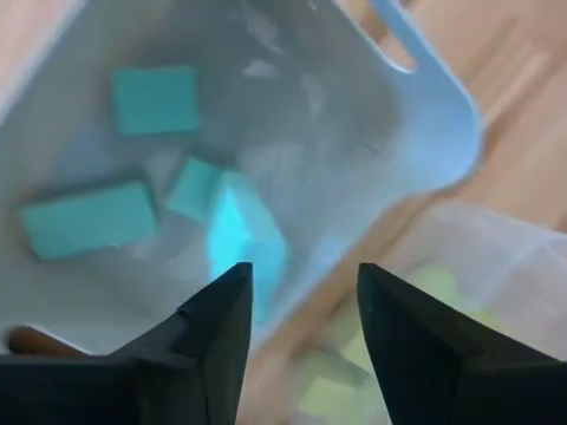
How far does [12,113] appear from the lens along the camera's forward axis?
0.602 ft

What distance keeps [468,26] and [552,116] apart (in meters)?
0.09

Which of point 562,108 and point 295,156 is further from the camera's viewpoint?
point 562,108

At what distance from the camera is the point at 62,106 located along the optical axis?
0.613ft

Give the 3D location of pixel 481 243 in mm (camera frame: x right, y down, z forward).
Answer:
(138, 22, 268)

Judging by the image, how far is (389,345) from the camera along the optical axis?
0.279 ft

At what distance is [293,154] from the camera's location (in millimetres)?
216

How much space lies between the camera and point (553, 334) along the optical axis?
31.8cm

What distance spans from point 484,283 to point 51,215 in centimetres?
27.9

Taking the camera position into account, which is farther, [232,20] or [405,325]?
[232,20]

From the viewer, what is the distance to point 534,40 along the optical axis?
0.23 metres

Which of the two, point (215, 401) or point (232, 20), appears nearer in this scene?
point (215, 401)

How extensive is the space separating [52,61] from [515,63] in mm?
253

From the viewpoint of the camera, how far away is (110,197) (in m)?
0.19

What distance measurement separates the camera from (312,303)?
0.849 ft

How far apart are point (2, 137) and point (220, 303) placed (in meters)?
0.18

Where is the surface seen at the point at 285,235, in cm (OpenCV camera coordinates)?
(0.1, 1.4, 23.0)

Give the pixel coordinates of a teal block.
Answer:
(245, 240)
